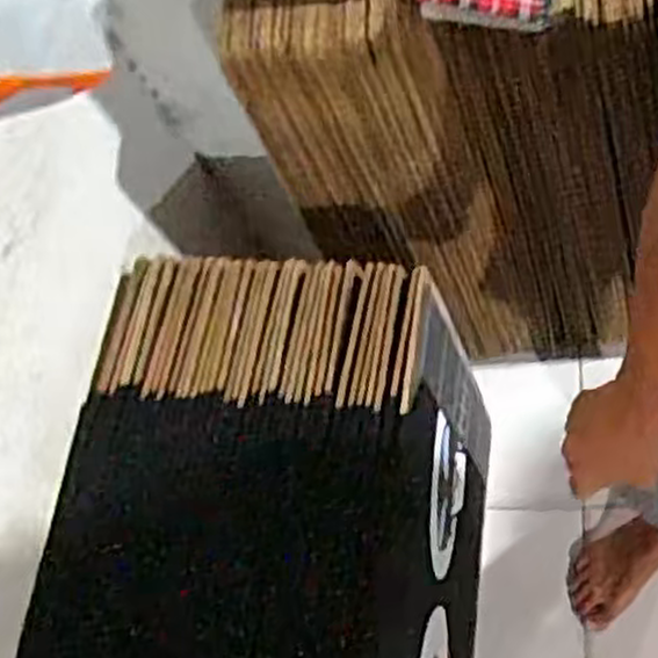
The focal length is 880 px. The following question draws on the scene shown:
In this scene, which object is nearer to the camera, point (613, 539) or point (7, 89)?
point (7, 89)

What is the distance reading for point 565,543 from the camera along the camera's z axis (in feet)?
4.332

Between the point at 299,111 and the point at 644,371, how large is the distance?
1.498 feet

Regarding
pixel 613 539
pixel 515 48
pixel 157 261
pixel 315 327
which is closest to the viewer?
pixel 515 48

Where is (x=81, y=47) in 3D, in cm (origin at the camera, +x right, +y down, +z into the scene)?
(-13.7, -16.3, 54.0)

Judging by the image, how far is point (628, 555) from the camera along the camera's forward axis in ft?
4.121

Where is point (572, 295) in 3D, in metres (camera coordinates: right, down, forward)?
(0.365, -0.050, 1.275)

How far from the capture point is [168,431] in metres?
0.944

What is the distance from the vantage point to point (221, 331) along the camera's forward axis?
0.936 meters

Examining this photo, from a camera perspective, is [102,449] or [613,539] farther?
[613,539]

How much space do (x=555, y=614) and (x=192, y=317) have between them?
0.740 metres

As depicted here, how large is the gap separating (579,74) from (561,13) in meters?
0.114

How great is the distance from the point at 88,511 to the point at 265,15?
1.664ft

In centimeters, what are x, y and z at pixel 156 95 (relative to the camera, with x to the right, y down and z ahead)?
(-19.1, -27.1, 107.2)

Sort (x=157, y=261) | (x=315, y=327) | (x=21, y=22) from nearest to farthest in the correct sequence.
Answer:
(x=21, y=22) < (x=315, y=327) < (x=157, y=261)

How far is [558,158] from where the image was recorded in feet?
3.248

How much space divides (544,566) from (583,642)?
121mm

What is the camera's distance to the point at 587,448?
2.065ft

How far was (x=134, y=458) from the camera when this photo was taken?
0.944 meters

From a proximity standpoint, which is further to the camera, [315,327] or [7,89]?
[315,327]

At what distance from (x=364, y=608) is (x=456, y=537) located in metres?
0.148

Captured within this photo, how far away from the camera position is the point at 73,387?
0.907 m

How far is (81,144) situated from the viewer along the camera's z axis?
3.188 feet
